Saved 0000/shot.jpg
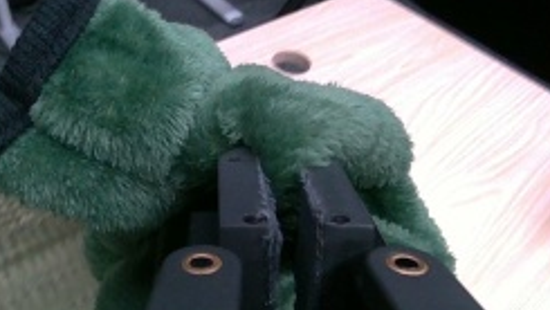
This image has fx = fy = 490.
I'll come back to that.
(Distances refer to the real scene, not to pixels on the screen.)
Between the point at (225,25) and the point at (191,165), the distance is 179.5 centimetres.
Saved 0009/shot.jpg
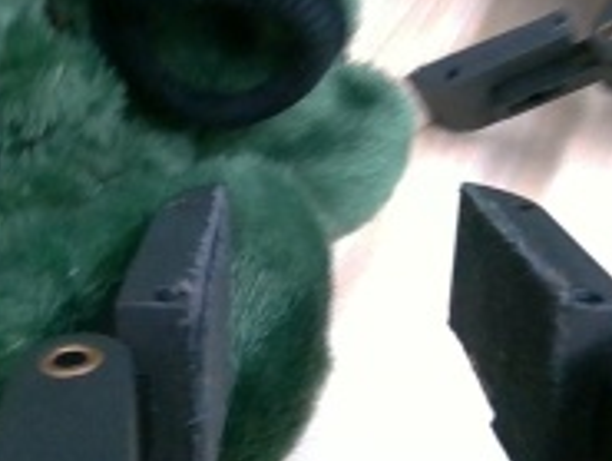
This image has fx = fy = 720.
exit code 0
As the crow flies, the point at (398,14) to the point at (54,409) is 18.3 centimetres.
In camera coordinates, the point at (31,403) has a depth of 6.2 centimetres.
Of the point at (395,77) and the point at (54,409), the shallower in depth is the point at (54,409).
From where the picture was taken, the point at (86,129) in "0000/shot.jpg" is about 11.6 centimetres away.
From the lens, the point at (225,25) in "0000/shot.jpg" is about 184.4 centimetres away.
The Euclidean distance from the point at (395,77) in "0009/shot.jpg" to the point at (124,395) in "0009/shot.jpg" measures 15.7 centimetres.
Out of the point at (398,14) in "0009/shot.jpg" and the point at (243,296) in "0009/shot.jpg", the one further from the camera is the point at (398,14) in "0009/shot.jpg".
